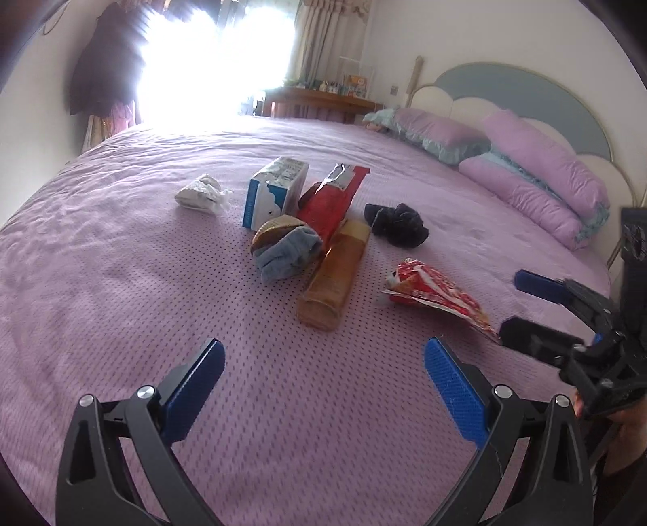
please estimate depth for the point at 140,246
Give it in mm.
186
what depth is the point at 305,71 at
Give it in mm.
1810
How far does the point at 288,87 lie from the point of view of this shot, in mm?
1560
What's the depth of the point at 252,412 in this frame, in mm?
111
So which is further, the point at 320,123 or the point at 192,279?
point at 320,123
From the viewpoint of this shot, is the point at 493,263 under 600 mm away?
Yep
